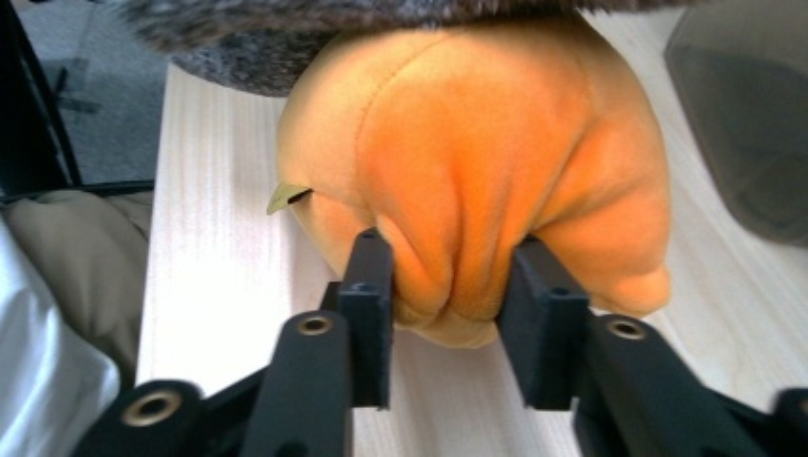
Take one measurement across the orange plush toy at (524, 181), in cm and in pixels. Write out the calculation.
True size ≈ 8.1 cm
Opposite edges: (303, 198), (668, 171)
Size in pixels = √((668 − 303)² + (198 − 171)²) = 366 px
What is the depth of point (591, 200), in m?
0.085
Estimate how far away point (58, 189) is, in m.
0.384
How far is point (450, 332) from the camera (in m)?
0.098
